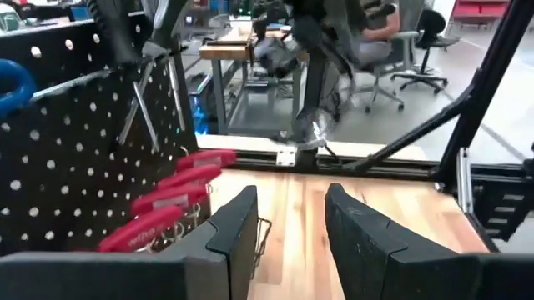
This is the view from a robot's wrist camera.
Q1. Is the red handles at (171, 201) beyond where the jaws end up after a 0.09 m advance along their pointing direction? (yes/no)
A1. Yes.

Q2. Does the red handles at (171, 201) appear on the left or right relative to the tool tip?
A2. Easy: left.

